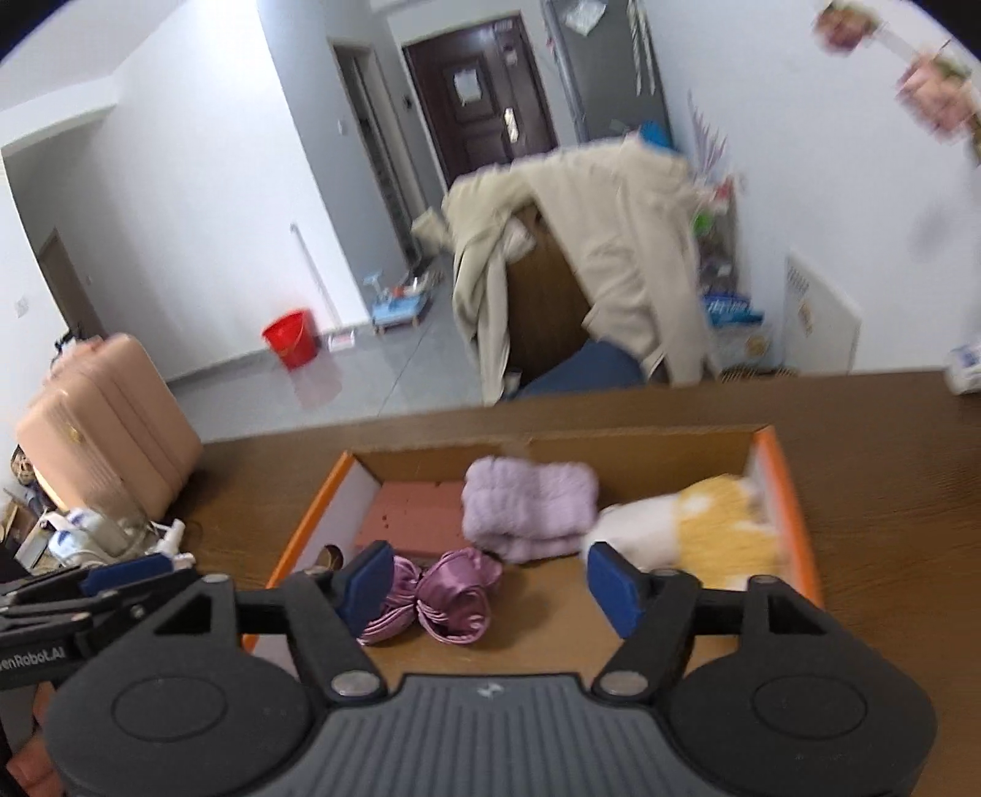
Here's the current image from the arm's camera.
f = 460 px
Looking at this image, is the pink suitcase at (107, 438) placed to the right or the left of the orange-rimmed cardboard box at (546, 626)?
left

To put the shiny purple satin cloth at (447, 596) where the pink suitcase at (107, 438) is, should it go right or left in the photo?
left

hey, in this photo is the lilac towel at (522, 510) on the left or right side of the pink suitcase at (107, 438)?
right

